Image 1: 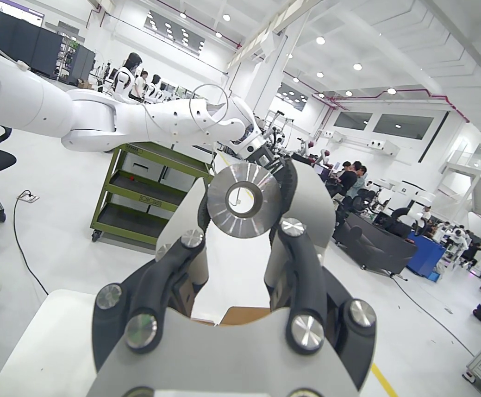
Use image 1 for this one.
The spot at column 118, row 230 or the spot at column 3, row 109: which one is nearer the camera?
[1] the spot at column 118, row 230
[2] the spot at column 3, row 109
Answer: [2]
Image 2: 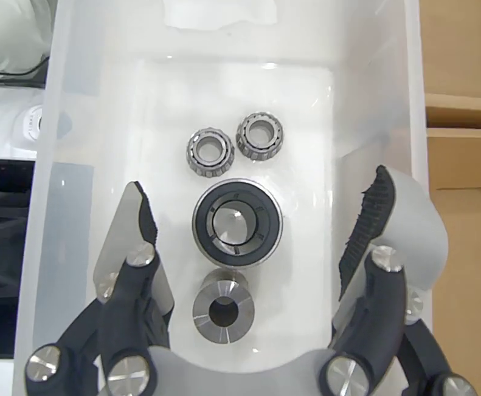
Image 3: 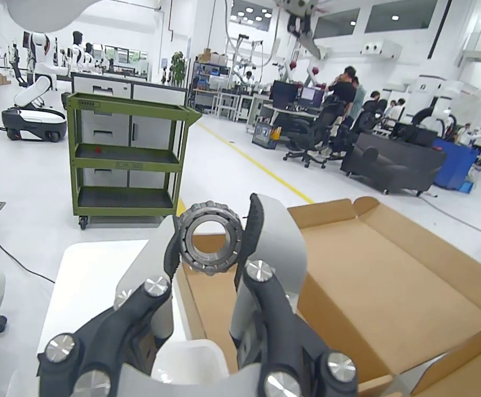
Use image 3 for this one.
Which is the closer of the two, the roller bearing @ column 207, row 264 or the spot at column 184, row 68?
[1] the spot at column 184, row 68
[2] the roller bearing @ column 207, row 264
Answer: [2]
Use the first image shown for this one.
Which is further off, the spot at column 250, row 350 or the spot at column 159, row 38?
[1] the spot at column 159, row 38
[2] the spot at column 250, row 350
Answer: [1]
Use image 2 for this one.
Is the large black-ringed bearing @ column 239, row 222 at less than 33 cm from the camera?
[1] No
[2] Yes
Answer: [2]
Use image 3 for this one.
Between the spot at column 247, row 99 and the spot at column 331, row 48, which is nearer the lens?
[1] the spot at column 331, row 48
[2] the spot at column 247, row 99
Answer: [2]
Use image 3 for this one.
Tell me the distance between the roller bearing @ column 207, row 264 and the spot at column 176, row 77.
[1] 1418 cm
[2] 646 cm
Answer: [2]
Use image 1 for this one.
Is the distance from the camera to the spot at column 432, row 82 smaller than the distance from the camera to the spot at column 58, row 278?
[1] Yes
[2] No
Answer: [2]
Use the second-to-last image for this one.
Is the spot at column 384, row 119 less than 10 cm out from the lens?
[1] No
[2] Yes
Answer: [1]
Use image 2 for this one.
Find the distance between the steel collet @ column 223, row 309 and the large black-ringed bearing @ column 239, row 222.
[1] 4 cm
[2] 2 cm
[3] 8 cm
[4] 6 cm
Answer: [4]
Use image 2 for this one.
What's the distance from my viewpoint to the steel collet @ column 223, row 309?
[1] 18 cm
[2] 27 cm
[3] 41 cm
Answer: [1]
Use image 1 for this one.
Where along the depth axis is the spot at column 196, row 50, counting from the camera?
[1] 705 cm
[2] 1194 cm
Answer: [1]
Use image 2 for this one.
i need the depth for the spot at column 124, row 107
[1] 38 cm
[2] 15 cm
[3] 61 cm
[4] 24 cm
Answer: [4]
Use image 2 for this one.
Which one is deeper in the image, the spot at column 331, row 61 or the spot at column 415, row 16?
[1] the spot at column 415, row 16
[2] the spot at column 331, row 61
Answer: [2]
